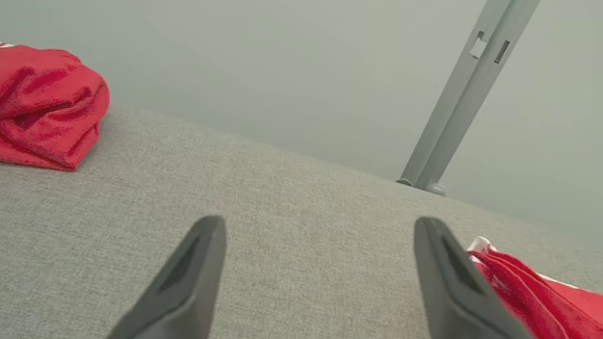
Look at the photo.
Checking: how far is the surface at [298, 49] from my camera right now, in cm? Return JSON.
=> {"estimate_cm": 67.0}
How far is the surface at [290, 50] from where the picture was taken, in cm? Return JSON.
=> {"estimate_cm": 66.9}
Give me the range from the camera to the surface at [406, 303]. Give it in cm. Return JSON.
=> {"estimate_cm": 31.2}
How far into the scene is the surface at [123, 11], counting from the camera, in cm? Return JSON.
=> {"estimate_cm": 64.5}
Determine the distance from the surface at [123, 11] to the surface at [198, 6]. Give it in cm. Return JSON.
=> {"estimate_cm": 10.1}
How far is the surface at [310, 43] from me, looking through this camera, in cm? Return JSON.
=> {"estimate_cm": 66.6}
Where along the depth axis is the surface at [198, 6], counting from the camera, in cm? Return JSON.
=> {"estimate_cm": 64.3}
